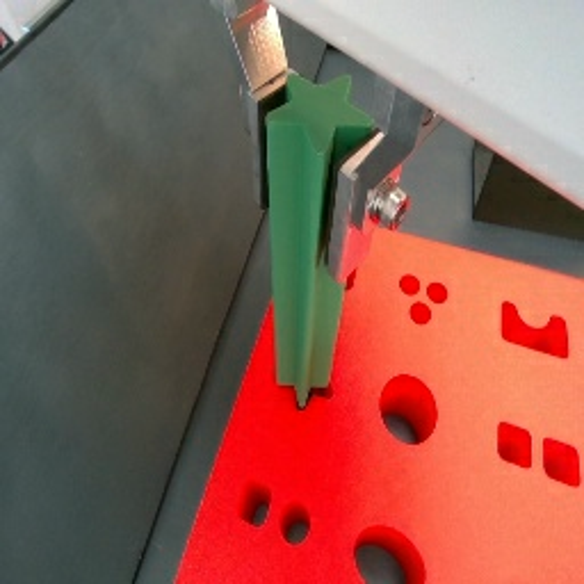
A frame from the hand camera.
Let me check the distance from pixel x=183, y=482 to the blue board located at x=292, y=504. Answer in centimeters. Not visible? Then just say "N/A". N/A
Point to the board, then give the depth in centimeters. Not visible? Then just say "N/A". x=434, y=491, 20.3 cm
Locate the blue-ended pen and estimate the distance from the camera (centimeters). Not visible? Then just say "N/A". N/A
